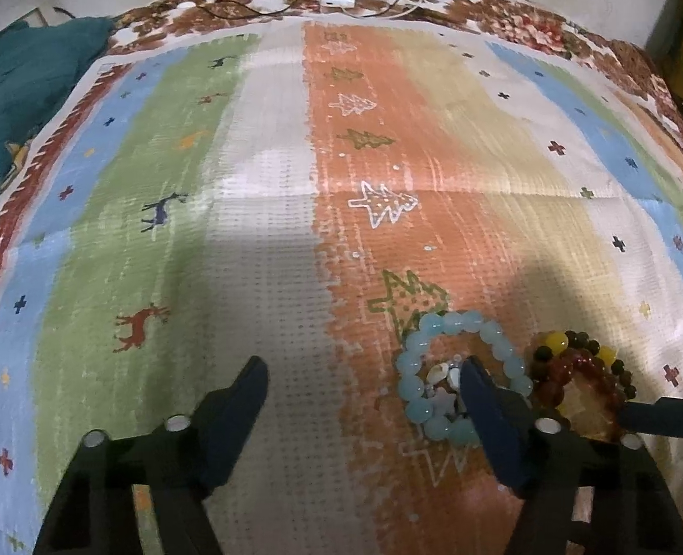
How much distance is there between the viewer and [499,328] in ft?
0.48

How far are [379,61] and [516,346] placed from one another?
0.34 m

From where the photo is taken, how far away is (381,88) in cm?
27.5

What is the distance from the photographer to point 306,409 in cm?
12.6

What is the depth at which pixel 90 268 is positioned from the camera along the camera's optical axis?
15.8 centimetres

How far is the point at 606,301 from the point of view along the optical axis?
15.8cm

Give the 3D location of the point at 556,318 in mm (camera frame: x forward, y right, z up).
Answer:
(152, 123, -23)

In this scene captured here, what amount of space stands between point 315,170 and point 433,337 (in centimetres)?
13.0

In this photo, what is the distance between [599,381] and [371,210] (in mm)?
171

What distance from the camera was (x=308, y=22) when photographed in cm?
39.0

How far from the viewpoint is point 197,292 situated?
0.15 m

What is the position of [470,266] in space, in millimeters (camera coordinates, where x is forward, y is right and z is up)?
(168, 72, 7)

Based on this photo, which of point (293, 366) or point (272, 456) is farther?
point (293, 366)

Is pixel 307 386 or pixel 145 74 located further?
pixel 145 74

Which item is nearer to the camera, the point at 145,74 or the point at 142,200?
the point at 142,200

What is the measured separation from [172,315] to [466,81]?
0.38m

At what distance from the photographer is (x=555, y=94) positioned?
32.9 cm

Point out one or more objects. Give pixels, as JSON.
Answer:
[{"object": "pale blue bracelet", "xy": [411, 387]}]
